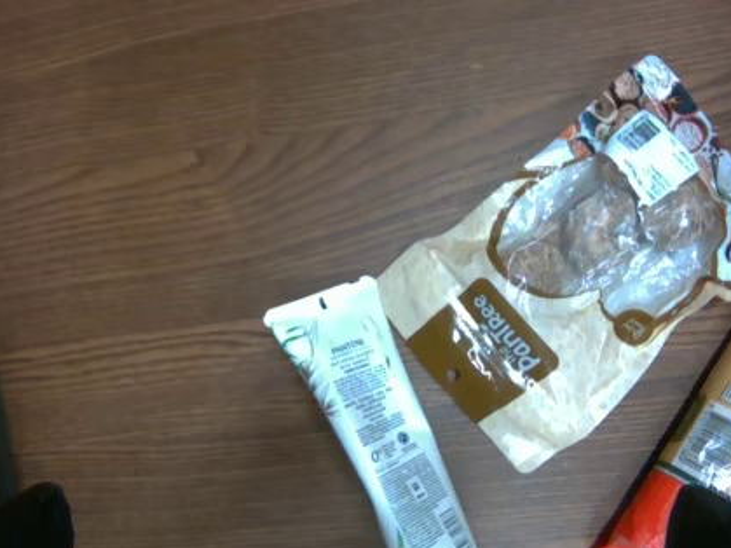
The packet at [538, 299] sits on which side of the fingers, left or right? right
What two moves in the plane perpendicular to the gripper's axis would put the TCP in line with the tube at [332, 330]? left by 17 mm, then down by 87 mm
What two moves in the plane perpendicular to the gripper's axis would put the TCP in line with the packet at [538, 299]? right by 105 mm, then down by 66 mm
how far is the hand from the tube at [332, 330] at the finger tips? about 251 mm
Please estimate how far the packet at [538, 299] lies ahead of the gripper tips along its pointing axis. about 234 mm
